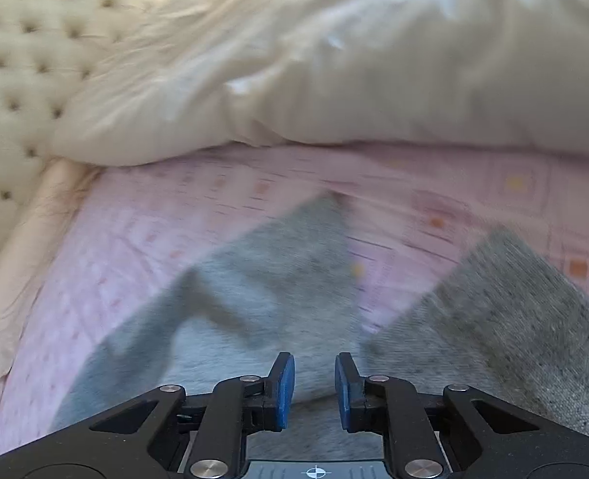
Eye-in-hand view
What's the depth to pixel 575,289 in inches? Answer in JSON.
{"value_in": 4.8}
Estimate how far from the lens pixel 190,209 is. Report lengths in inches. Answer in JSON.
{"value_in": 14.4}
Between pixel 449,355 and pixel 310,62, what's closest to the camera? Answer in JSON.
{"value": "pixel 449,355"}
Camera-wise, pixel 233,232 or pixel 104,86, which is closer? Answer in JSON.
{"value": "pixel 233,232"}
Estimate how far from the lens pixel 403,270 is. Report lengths in inches. Answer in JSON.
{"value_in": 7.3}
I'd like to know the distance between pixel 104,86 and pixel 575,289. Report lengths in inches. Answer in JSON.
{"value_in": 35.8}
In the actual world, pixel 403,270 is how far from pixel 233,232 in inches? Answer in JSON.
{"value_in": 6.0}
